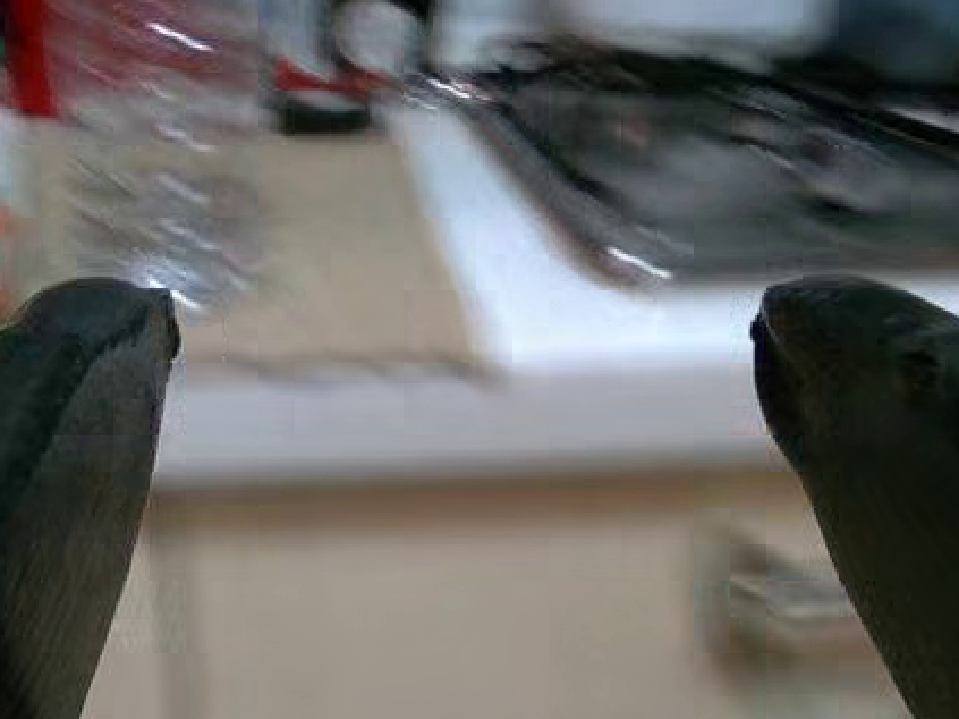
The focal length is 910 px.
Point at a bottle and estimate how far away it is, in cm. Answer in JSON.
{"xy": [155, 28], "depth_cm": 29.1}
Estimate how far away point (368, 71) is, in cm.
72.0
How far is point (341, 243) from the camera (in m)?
0.37
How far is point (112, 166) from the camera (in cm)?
31.2
